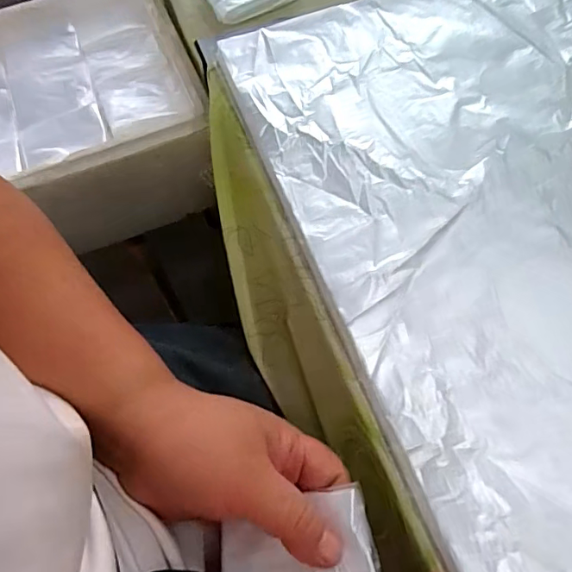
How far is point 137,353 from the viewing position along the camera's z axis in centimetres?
28.6

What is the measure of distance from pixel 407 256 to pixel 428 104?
137 millimetres

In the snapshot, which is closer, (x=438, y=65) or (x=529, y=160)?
(x=529, y=160)

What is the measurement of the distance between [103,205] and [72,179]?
0.057m

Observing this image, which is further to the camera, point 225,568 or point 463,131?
point 463,131

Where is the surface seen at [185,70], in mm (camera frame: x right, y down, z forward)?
(-109, -232, 509)

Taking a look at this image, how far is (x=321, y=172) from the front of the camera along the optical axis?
1.211 feet

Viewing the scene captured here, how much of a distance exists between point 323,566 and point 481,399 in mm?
127

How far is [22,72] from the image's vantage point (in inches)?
20.31

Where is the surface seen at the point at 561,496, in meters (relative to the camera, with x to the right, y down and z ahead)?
(0.143, 0.108, 0.290)

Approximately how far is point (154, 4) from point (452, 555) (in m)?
0.573

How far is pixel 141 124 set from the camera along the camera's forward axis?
0.471m

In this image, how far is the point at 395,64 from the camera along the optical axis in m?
0.406

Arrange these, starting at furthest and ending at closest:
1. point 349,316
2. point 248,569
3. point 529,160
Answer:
point 529,160 > point 349,316 > point 248,569

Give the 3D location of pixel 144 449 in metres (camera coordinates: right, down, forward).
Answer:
(-0.073, 0.082, 0.263)

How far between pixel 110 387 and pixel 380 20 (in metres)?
0.372

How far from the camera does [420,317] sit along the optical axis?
0.327 m

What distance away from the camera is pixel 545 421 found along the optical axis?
1.001ft

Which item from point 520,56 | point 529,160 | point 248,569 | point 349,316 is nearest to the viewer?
point 248,569

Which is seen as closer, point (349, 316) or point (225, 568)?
point (225, 568)

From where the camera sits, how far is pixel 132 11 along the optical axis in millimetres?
540

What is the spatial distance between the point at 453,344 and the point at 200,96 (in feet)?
1.118

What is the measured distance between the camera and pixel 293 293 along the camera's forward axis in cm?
42.0
